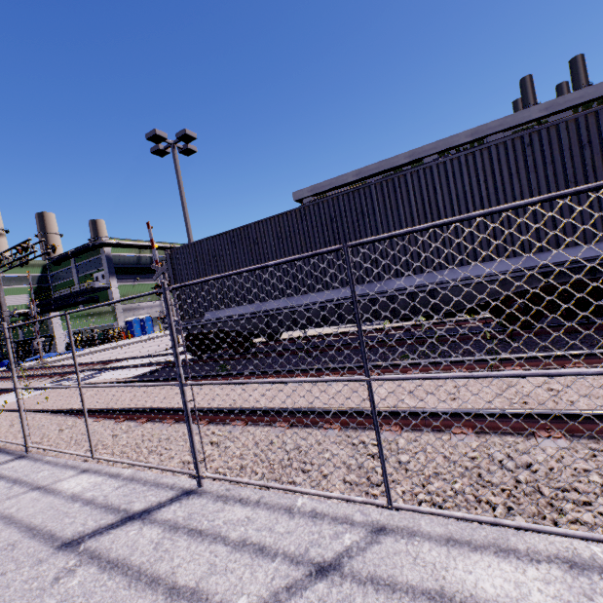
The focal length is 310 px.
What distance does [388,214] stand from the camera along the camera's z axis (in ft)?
24.4

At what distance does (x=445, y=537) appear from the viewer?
2.24m

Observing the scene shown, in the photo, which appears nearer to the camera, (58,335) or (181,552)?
(181,552)

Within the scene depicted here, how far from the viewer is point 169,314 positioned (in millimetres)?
3334

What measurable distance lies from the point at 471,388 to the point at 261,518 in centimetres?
329

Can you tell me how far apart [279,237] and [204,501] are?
6905 mm

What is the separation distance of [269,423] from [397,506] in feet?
7.68

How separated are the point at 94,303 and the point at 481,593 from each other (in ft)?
184

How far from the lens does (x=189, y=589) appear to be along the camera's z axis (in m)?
2.18

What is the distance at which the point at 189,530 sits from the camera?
9.11 feet

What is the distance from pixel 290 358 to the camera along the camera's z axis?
8.80 metres

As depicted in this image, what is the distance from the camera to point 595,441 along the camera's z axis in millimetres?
2713

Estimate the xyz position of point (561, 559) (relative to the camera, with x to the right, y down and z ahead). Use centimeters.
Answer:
(160, 158, 193)

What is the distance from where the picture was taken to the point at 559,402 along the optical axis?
3553 millimetres

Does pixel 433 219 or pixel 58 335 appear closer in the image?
pixel 433 219

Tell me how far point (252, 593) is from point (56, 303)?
64.0 metres

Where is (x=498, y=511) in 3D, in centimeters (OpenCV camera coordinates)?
(144, 154, 229)

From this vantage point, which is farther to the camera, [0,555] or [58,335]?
[58,335]

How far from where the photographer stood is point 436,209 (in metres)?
6.98

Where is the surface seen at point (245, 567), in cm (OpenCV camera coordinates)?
(-40, 193, 228)

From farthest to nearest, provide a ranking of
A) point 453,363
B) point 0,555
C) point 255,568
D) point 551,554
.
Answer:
point 453,363, point 0,555, point 255,568, point 551,554

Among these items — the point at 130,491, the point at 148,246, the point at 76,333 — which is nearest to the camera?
the point at 130,491

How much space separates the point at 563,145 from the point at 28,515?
9.86 metres
